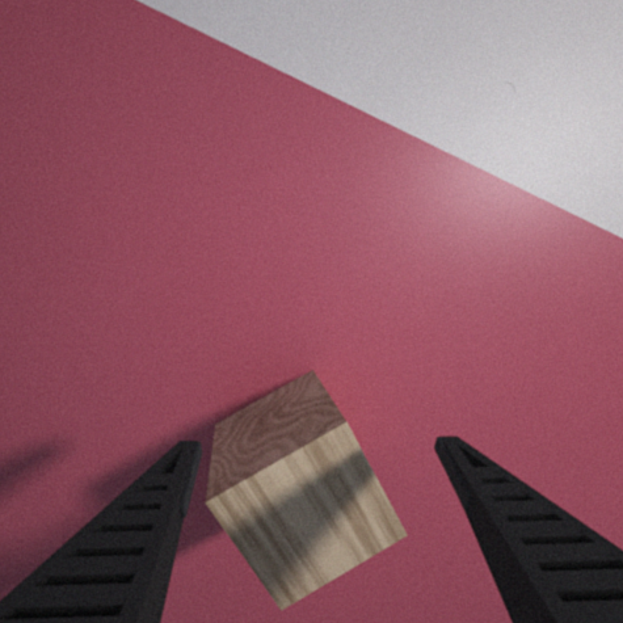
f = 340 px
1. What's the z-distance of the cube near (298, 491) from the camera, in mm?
The depth is 107mm.
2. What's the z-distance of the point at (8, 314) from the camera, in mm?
The depth is 125mm.
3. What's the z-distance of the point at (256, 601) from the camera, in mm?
The depth is 168mm.
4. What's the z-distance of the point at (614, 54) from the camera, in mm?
The depth is 160mm.
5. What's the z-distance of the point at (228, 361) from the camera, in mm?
The depth is 146mm.
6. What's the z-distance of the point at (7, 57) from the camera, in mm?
The depth is 113mm.
